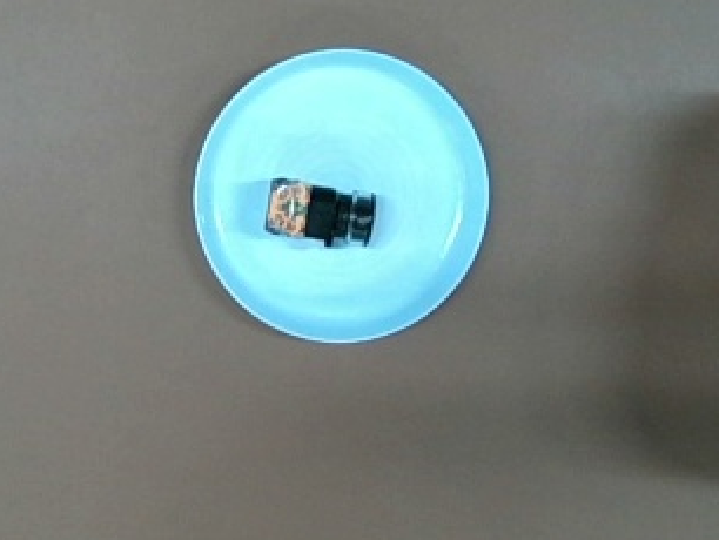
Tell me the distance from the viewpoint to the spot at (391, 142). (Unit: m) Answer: 0.594 m
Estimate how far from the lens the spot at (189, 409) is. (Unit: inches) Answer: 23.6 in
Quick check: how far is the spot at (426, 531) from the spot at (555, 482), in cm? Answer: 9.3 cm
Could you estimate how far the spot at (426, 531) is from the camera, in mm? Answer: 629 mm
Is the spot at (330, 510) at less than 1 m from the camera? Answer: Yes
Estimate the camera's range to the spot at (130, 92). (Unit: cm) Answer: 57.3 cm
